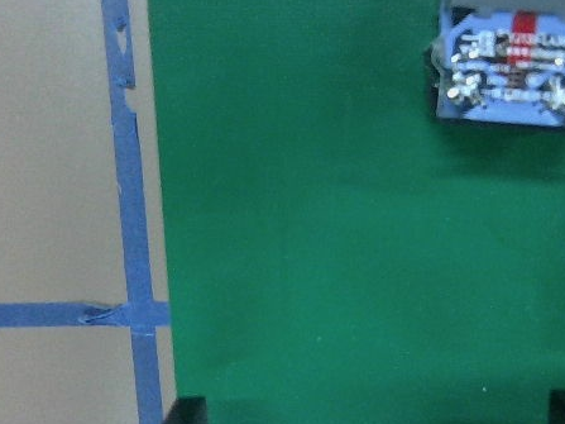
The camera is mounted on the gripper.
Prompt: depth check: the point at (170, 234) beyond the point at (166, 351)?
Response: No

Prompt: How far is the point at (29, 293) from me, looking through this camera, in centimetres?
Response: 24.2 centimetres

Prompt: Please determine how far apart the point at (170, 234) and the point at (163, 81) are. (Unit: centimetres)
Response: 3.9 centimetres

Prompt: Check whether the distance from the camera to the point at (153, 385) is below 50 centimetres.
Response: Yes

Prompt: Say the depth of the point at (163, 81). (Unit: centimetres)
Response: 14.9 centimetres

Prompt: What is the direct line distance between the point at (192, 365) and the point at (153, 385), in centimetres?
Response: 9.0 centimetres

Prompt: Say the depth of the point at (192, 365). (Unit: centimetres)
Response: 16.0 centimetres

